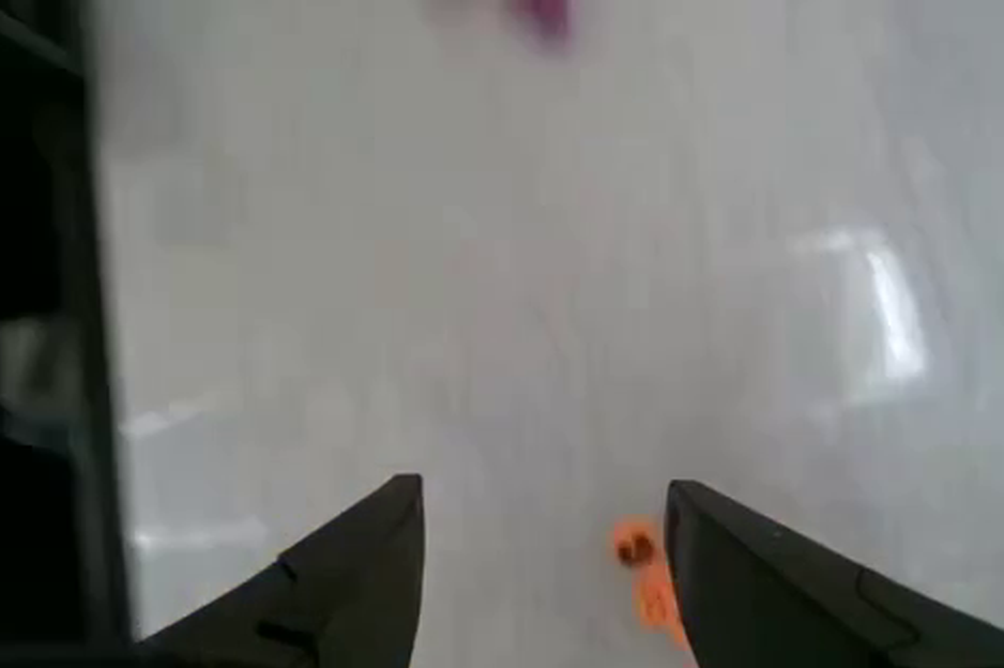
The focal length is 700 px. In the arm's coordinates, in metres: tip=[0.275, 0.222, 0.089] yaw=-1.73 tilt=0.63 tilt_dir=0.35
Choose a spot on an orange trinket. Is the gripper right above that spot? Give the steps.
Orange trinket: at (645, 574)
Spot straight below the gripper: (613, 512)
Offset right in the picture ≈ 0.007 m
Offset up in the picture ≈ -0.015 m
Picture right, in the arm's axes = (cos(yaw), sin(yaw)) = (cos(-1.73), sin(-1.73)) = (-0.159, -0.987)
Picture up, in the arm's axes = (-sin(yaw), cos(yaw)) = (0.987, -0.159)
Move = offset right × picture right + offset up × picture up = 0.007 × (-0.159, -0.987) + (-0.015) × (0.987, -0.159) = (-0.016, -0.005) m
Goal = tip + move = (0.275, 0.222) + (-0.016, -0.005) = (0.259, 0.217) m
Distance to move = √((-0.016)² + (-0.005)²) = 0.017 m
Lined up (within 0.02 m)? 0.017 < 0.02, so yes
